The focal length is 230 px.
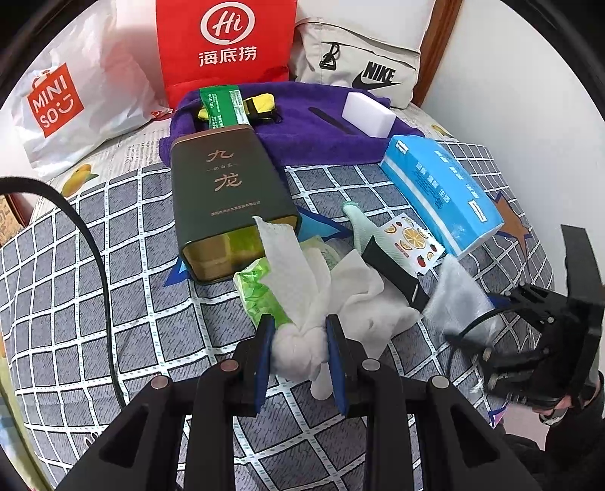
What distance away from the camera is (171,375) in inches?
5.13

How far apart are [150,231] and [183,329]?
99 millimetres

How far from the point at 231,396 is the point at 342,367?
41 mm

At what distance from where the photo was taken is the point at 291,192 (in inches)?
8.98

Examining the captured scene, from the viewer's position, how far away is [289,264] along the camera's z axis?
4.96 inches

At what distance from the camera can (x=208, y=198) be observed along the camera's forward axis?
0.14 m

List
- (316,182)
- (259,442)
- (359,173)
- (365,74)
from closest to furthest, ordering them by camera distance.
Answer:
(259,442), (316,182), (359,173), (365,74)

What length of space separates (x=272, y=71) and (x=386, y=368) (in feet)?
1.48

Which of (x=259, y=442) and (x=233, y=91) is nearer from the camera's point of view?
(x=259, y=442)

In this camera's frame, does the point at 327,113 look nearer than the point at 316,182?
No

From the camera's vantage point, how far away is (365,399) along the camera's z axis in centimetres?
6.6

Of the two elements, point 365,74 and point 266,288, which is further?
point 365,74

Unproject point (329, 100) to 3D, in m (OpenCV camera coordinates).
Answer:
(0.058, -0.299, 0.350)

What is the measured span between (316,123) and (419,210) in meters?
0.20

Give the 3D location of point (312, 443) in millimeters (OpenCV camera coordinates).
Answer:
(9, 124, 123)

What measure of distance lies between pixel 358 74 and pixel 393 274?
0.41 metres

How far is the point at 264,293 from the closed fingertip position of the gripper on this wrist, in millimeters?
31

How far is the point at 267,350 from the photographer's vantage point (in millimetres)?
98

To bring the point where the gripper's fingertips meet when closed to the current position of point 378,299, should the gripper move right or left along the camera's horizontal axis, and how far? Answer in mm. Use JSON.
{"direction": "right", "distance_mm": 57}

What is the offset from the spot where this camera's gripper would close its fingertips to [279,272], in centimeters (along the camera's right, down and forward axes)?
(-1.0, -3.0, -0.7)

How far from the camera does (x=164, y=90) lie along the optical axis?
0.929 ft

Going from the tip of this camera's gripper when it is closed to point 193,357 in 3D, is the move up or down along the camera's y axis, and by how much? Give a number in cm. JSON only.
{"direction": "down", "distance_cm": 3.0}

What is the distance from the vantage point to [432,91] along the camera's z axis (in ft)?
1.71

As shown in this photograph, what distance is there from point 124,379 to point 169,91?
1.396 feet

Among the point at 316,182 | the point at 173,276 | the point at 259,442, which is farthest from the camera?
the point at 316,182

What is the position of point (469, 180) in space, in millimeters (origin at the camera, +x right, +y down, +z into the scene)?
(203, -98, 208)

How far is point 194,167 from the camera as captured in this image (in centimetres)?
14.8
